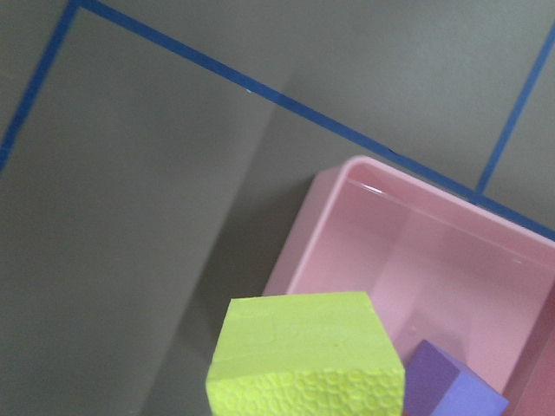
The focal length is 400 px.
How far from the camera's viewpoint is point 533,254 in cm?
38.4

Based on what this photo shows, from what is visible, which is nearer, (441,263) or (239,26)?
(239,26)

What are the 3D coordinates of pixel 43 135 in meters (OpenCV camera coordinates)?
(-0.195, -0.062, 0.335)

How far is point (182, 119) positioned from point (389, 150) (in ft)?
0.627

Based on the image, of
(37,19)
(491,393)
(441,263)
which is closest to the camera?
(37,19)

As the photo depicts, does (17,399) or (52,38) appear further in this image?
(17,399)

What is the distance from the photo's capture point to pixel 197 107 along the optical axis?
349 millimetres

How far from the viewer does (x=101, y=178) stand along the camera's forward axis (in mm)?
346

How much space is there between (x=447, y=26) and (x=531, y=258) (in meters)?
0.242

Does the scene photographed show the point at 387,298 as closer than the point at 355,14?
No

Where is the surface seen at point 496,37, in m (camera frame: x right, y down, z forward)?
(0.206, -0.162, 0.378)

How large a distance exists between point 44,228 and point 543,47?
48.9 cm

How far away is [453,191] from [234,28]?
0.254 metres

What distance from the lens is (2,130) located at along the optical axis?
330 mm

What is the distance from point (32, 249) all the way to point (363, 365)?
12.98 inches

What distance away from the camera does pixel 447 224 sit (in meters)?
0.392

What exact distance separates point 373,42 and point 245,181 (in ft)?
0.558

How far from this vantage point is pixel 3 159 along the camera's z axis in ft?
1.090

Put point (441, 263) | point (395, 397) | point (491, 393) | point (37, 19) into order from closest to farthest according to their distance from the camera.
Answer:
1. point (395, 397)
2. point (37, 19)
3. point (491, 393)
4. point (441, 263)

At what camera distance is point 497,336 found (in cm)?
41.4

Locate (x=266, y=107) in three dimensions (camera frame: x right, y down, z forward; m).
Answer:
(-0.010, -0.091, 0.357)

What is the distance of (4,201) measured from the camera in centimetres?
33.7

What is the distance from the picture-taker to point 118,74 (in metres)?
0.337
